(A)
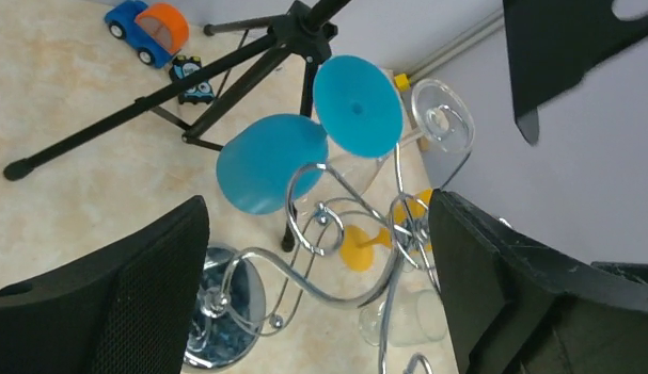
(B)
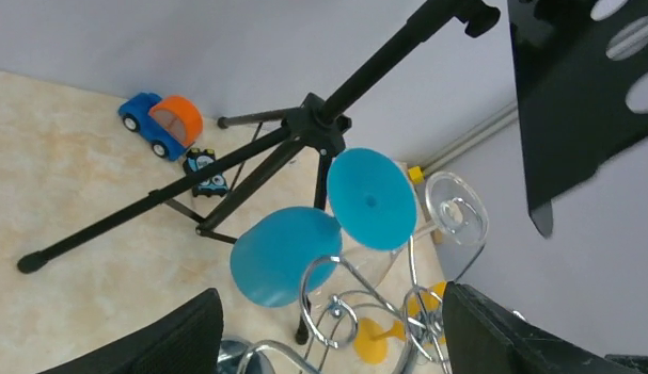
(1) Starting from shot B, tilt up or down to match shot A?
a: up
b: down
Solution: b
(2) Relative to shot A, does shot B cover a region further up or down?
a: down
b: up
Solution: b
